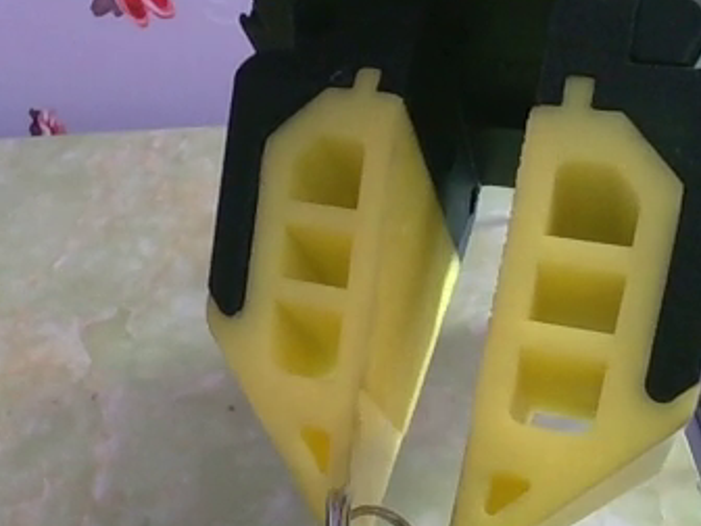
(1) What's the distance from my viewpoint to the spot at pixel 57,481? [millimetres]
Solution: Approx. 350 mm
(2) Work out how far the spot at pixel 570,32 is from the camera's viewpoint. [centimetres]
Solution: Approx. 10.5 cm
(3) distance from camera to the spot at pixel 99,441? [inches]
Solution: Approx. 14.6 in
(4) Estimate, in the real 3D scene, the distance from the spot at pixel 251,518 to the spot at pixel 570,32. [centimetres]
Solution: Approx. 26.3 cm
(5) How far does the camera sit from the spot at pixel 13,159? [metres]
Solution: Approx. 0.660 m
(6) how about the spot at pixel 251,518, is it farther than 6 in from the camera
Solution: Yes
